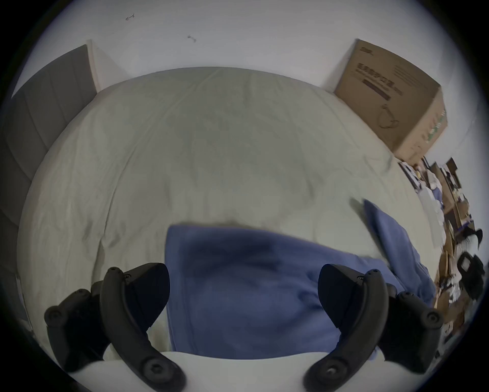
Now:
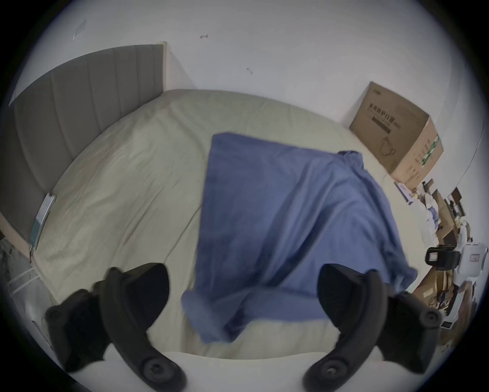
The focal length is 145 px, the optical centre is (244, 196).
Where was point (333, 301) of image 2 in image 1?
on the gripper
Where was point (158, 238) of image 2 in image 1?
out of view
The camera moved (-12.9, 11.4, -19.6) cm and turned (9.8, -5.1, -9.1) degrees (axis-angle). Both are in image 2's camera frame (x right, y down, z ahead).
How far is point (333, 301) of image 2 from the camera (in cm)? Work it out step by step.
In image 1: it moves with the camera, so can't triangulate
Depth ≈ 5.7 cm
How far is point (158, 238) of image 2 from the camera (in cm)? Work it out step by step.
In image 1: out of view, so can't triangulate
Depth ≈ 19.2 cm
